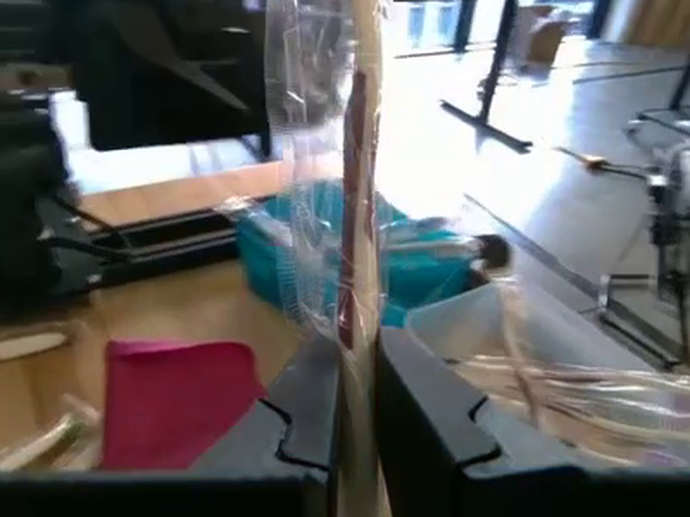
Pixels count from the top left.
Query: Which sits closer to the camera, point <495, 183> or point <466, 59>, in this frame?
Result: Point <495, 183>
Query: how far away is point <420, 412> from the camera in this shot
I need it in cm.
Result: 7.2 cm
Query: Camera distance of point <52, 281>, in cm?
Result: 45.9 cm
